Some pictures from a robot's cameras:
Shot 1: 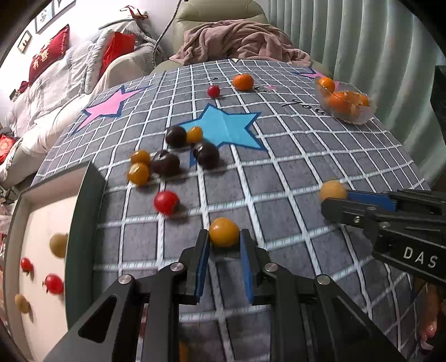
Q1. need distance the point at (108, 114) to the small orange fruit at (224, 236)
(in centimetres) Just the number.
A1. 35.5

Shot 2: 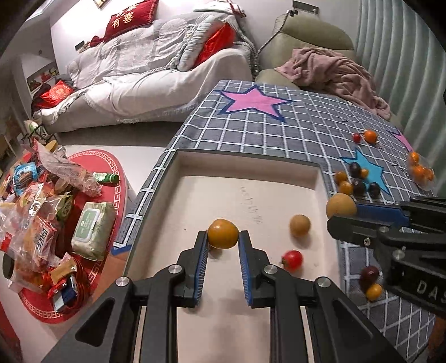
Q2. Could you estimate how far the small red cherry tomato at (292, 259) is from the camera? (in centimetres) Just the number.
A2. 14.8

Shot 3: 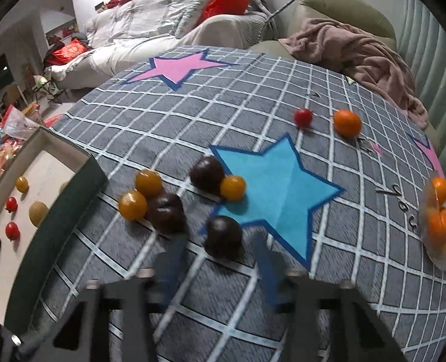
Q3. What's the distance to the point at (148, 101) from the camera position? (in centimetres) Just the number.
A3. 23.6

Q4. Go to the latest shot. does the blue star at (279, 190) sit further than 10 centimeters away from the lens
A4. Yep

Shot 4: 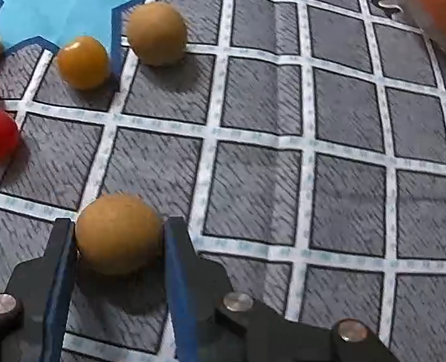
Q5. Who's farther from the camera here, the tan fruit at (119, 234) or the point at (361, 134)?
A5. point at (361, 134)

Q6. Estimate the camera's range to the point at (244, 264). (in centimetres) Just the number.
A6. 12.9

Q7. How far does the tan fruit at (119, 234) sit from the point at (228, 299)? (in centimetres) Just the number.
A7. 3.7

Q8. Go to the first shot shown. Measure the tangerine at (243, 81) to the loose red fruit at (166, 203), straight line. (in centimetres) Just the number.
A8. 25.5

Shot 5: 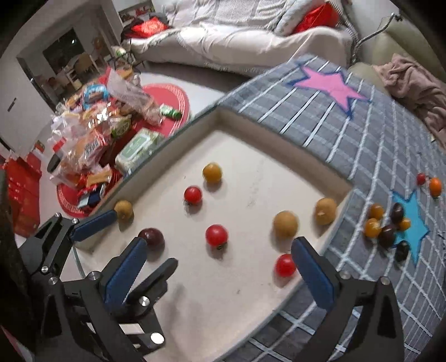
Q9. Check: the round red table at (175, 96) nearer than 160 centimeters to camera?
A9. Yep

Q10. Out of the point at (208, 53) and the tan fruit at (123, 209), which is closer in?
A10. tan fruit at (123, 209)

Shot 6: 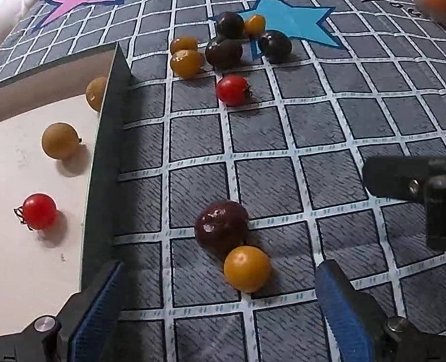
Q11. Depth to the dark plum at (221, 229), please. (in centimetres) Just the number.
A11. 13.6

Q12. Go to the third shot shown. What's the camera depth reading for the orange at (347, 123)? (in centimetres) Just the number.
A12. 17.6

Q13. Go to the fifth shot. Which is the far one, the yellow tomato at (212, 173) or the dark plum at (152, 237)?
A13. yellow tomato

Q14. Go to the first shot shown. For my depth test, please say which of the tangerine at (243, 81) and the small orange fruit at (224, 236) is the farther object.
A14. tangerine

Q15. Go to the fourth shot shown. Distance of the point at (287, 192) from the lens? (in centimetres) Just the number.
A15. 14.2

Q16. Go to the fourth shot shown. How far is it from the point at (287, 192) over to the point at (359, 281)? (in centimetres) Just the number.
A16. 4.3

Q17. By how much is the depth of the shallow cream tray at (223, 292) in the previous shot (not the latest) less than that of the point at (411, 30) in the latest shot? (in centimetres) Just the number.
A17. 9.9

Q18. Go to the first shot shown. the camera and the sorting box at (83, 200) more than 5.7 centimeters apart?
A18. Yep

